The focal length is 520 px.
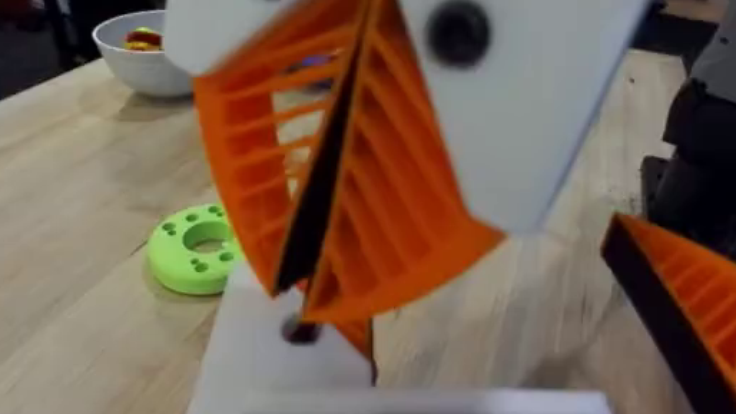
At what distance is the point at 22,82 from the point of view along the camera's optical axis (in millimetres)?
2628

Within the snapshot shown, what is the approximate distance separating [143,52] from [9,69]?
9.152 feet

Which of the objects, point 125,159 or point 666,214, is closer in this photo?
point 666,214

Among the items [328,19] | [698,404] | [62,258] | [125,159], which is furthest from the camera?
[125,159]

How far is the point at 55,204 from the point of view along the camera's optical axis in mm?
455

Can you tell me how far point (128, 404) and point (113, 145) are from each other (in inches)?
12.42

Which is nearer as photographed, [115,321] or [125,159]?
[115,321]

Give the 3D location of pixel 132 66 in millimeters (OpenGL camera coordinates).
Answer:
(-256, 153, -566)

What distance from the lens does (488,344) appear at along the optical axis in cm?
35.9

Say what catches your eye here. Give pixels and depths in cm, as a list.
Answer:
- holder (264, 361): 12.0 cm

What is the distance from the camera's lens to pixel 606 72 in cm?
8.6

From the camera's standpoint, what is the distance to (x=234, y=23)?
119 mm

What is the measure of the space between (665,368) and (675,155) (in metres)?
0.195

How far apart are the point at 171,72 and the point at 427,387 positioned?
440 millimetres

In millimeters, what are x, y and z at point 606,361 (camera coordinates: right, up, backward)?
(161, -104, -353)

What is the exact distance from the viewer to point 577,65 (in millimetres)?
87

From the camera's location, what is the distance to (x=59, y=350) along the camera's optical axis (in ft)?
1.098

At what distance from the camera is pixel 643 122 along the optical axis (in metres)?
0.651
